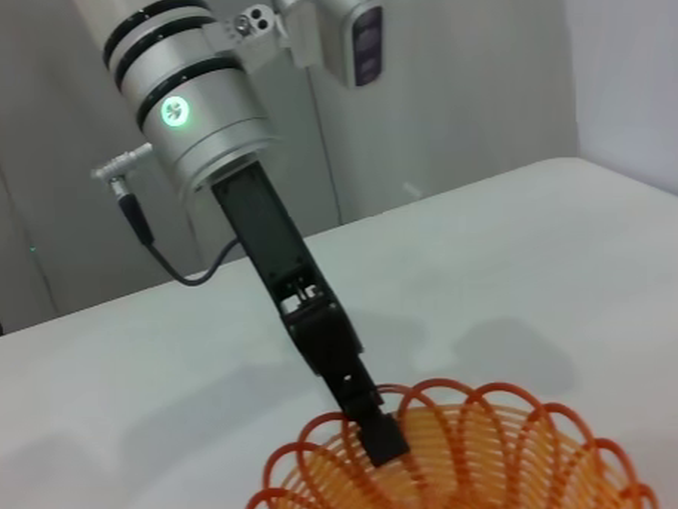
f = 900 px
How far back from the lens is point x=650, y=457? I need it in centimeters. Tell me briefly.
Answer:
Looks like 45.2 cm.
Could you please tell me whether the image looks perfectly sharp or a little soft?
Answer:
The image looks a little soft and slightly grainy.
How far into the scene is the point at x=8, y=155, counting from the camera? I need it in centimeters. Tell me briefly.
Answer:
Approximately 168.1 cm.
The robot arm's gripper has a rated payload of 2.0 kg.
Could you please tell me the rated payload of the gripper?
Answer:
2.0 kg
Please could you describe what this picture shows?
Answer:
A silver robot arm with a glowing green light and a black gripper is positioned over the looped rim of an orange basket on a white surface.
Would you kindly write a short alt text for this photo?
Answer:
A robot arm with a black gripper reaches down to an orange woven basket on a white table.
